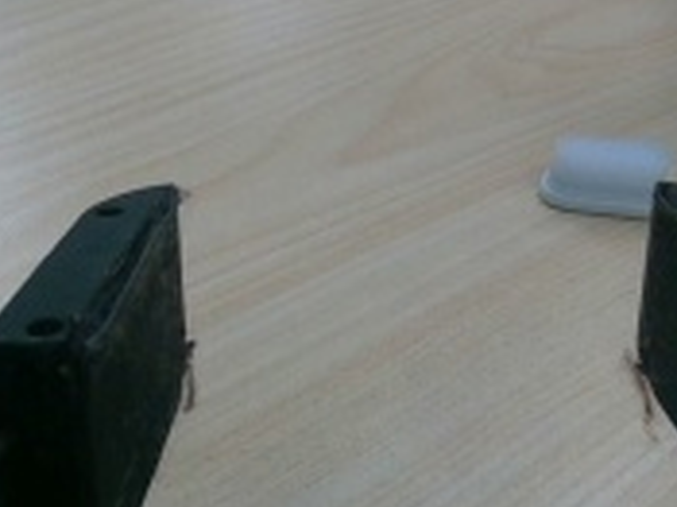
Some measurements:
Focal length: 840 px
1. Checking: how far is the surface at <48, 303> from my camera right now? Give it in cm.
Around 7.4cm
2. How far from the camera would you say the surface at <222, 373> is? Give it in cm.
Around 16.3cm
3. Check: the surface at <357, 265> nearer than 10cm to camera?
No
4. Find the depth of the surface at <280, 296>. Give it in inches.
Around 7.0in
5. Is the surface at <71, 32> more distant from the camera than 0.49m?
No
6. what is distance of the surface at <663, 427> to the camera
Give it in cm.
Around 15.4cm
